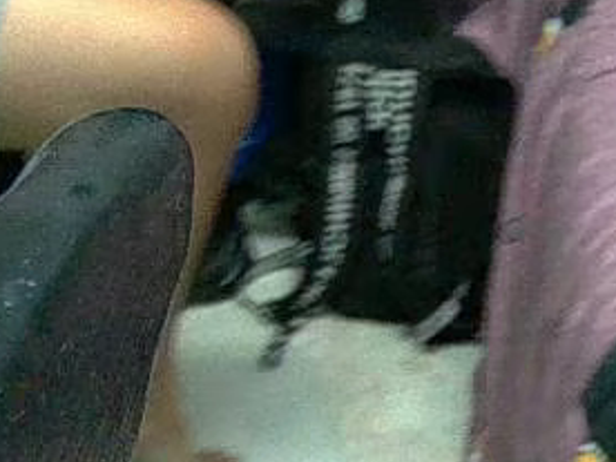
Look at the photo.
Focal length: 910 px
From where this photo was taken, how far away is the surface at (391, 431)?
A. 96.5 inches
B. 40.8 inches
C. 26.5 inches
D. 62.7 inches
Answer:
B. 40.8 inches
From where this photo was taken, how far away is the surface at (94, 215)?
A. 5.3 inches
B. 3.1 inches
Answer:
B. 3.1 inches
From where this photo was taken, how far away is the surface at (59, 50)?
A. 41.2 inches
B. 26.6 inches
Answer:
B. 26.6 inches
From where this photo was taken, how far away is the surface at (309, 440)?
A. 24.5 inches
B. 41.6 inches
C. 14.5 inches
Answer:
B. 41.6 inches
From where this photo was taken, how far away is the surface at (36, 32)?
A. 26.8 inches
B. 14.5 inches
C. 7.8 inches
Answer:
A. 26.8 inches
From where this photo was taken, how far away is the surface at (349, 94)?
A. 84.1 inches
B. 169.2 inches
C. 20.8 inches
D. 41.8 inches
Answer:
D. 41.8 inches
